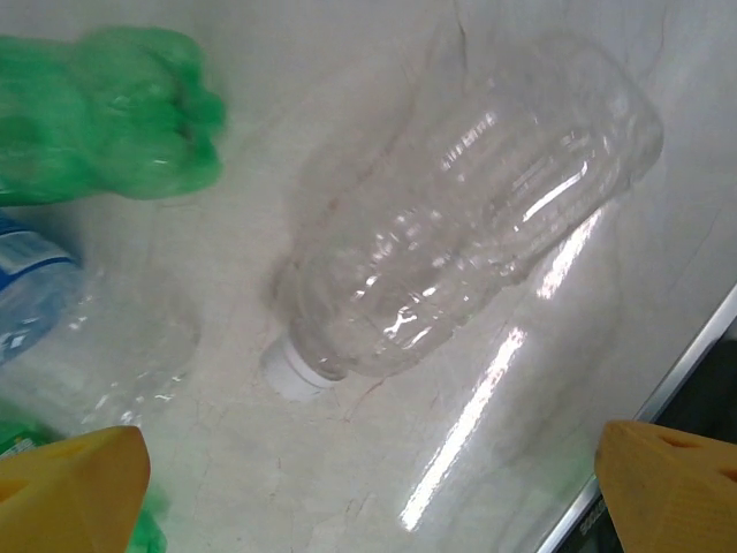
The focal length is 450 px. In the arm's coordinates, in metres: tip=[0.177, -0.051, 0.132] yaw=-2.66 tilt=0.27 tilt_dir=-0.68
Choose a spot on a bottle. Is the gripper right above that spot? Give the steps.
Bottle: pixel (395, 282)
Spot straight below the gripper: (392, 325)
Error right in the image ≈ 0.000 m
Error up in the image ≈ 0.016 m
Image right, in the arm's axes = (cos(yaw), sin(yaw)) = (cos(-2.66), sin(-2.66)) = (-0.886, -0.463)
Image up, in the arm's axes = (-sin(yaw), cos(yaw)) = (0.463, -0.886)
Move = error right × image right + error up × image up = 0.000 × (-0.886, -0.463) + 0.016 × (0.463, -0.886) = (0.007, -0.014) m
Goal = tip + move = (0.177, -0.051) + (0.007, -0.014) = (0.184, -0.065) m
Distance to move = √(0.007² + (-0.014)²) = 0.016 m
Lined up (within 0.02 m)? 0.016 < 0.02, so yes
